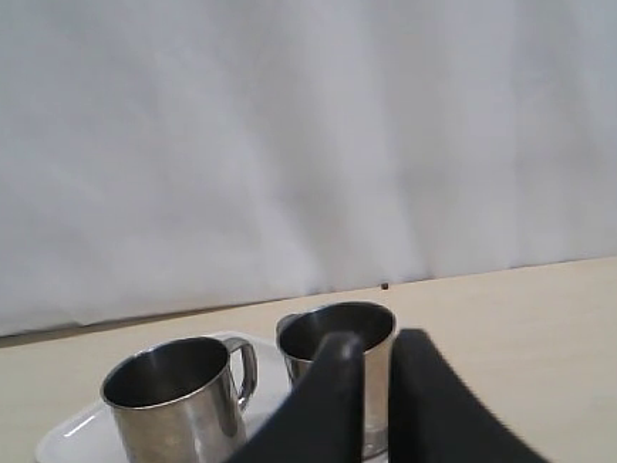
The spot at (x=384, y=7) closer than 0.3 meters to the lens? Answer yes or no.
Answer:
no
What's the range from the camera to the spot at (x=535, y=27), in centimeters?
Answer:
about 62.7 centimeters
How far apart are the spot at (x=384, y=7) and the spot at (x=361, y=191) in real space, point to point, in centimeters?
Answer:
about 17.5 centimeters
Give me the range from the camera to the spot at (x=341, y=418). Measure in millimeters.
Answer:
about 86 millimeters
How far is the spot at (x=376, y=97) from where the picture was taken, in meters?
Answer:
about 0.658 meters
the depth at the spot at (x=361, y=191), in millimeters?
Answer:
about 692 millimeters
